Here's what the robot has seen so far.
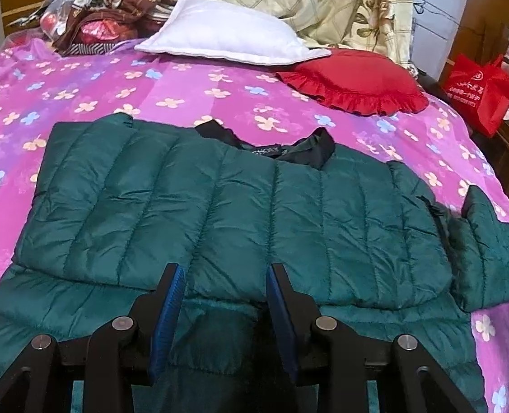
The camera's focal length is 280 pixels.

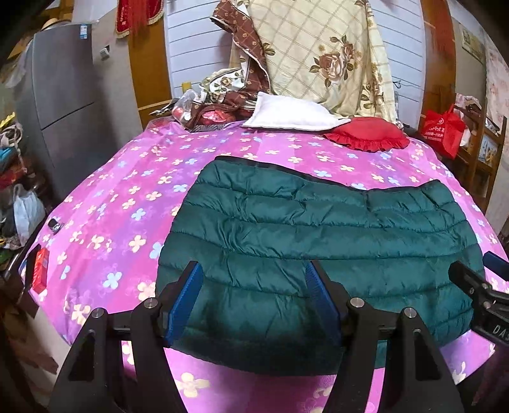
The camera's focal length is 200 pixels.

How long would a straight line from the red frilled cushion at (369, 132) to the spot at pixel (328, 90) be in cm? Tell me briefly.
Looks like 41.3 cm.
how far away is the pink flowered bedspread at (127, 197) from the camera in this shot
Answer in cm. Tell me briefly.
Looks like 44.0 cm.
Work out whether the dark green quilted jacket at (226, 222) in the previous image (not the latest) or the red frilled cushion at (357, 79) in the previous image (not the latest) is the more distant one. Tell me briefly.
The red frilled cushion, by depth.
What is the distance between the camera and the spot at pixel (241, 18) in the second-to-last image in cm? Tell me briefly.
Approximately 58.1 cm.
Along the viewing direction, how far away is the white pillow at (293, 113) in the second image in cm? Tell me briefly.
Around 72.4 cm.
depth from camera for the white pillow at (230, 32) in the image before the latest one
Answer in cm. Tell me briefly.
Around 54.4 cm.
